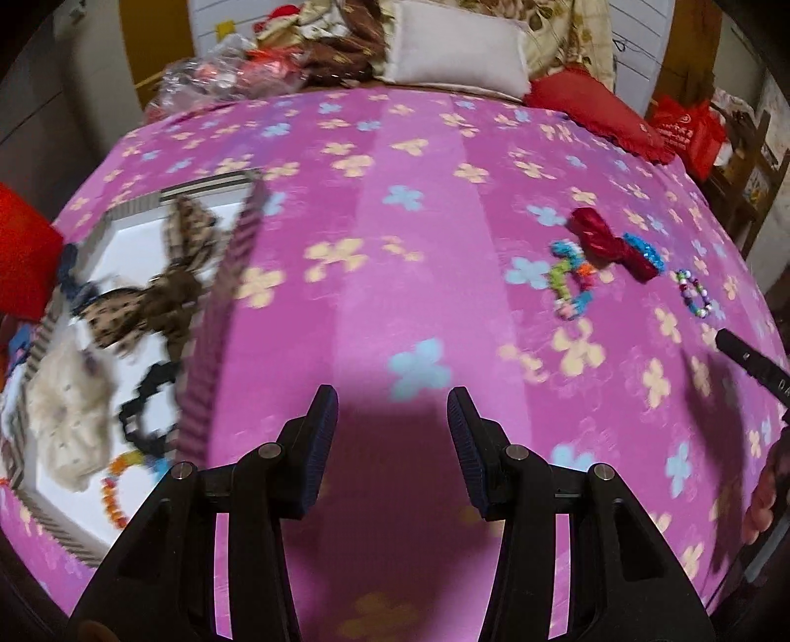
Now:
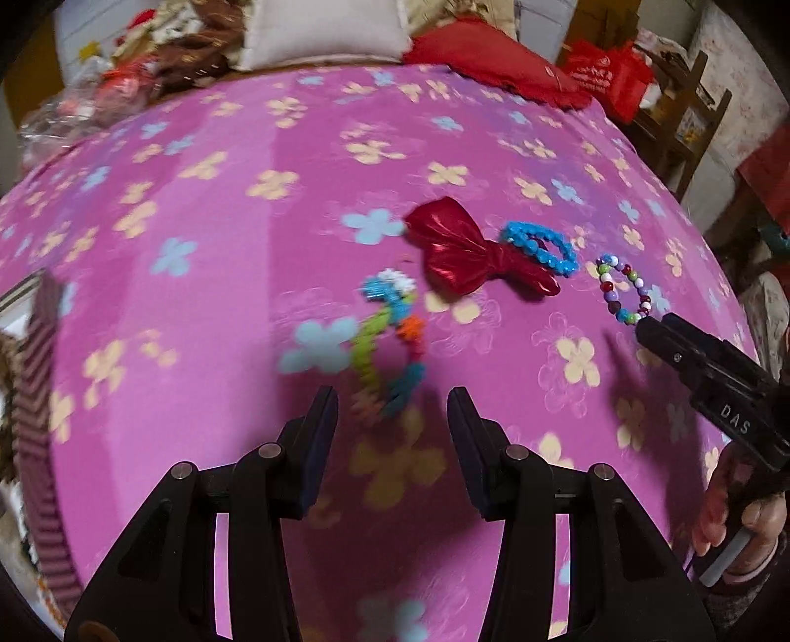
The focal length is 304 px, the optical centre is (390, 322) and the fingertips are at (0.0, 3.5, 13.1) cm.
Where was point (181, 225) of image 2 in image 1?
[402, 179]
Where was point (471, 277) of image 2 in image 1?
[612, 253]
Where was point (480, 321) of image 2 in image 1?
[614, 283]
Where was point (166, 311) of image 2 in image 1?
[405, 228]
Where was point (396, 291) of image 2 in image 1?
[573, 250]
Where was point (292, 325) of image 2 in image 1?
[510, 257]
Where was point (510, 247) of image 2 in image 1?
[629, 245]
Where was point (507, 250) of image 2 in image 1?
[628, 245]
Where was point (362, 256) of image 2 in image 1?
[545, 230]
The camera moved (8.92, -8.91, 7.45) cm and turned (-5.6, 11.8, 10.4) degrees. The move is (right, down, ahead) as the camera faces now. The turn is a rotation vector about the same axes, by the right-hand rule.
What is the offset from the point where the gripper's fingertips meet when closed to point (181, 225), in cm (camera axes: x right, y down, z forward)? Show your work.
Same point in image 1: (402, 179)
Lens distortion: too large to triangulate
Depth ~ 18.4 cm
Right of the camera ~ -16.1 cm
Down from the camera ~ -7.4 cm
From the fingertips = (right, down, depth) - fingertips = (-16.1, -7.4, 18.4) - (0.0, 3.5, 13.1) = (-16.1, -10.9, 5.3) cm
Is that point where the fingertips would close? no
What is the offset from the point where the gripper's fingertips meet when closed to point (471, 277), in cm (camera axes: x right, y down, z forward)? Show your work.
Same point in image 1: (612, 253)
Lens distortion: too large to triangulate
Depth ~ 16.6 cm
Right of the camera ~ 4.5 cm
Down from the camera ~ -2.6 cm
From the fingertips = (right, down, depth) - fingertips = (4.5, -2.6, 16.6) - (0.0, 3.5, 13.1) = (4.5, -6.1, 3.5) cm
Is that point where the fingertips would close? no
